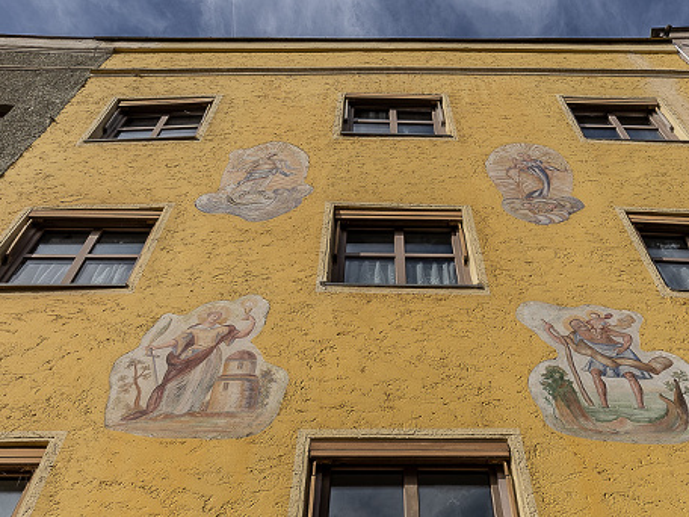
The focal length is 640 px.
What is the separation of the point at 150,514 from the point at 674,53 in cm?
1041

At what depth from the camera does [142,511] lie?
13.2 ft

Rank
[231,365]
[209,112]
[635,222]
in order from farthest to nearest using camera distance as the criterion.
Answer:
1. [209,112]
2. [635,222]
3. [231,365]

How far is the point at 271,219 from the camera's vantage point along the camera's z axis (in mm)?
6553

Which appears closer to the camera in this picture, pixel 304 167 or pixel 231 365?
pixel 231 365

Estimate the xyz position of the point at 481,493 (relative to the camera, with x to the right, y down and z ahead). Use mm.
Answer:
(902, 1547, 4188)

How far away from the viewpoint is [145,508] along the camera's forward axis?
4032mm

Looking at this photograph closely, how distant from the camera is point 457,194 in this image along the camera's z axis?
691 cm

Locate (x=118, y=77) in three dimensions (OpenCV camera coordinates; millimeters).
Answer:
(-3368, -2708, 9965)

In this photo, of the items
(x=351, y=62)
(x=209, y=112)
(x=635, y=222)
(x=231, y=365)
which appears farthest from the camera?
(x=351, y=62)

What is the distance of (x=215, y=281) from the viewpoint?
5809 millimetres

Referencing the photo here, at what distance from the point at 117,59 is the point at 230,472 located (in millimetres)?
8325

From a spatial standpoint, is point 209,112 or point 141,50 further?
point 141,50

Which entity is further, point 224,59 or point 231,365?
point 224,59

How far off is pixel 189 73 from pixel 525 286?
21.7ft

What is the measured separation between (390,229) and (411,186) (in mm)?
661

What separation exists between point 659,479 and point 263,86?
7.32 metres

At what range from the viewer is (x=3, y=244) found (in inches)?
254

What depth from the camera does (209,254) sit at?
6.14 meters

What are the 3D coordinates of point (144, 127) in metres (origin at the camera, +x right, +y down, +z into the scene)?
(-2.71, -1.78, 9.04)

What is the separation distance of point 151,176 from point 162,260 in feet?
5.53

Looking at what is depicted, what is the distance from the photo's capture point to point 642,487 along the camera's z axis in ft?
12.9

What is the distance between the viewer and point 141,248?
6679 millimetres
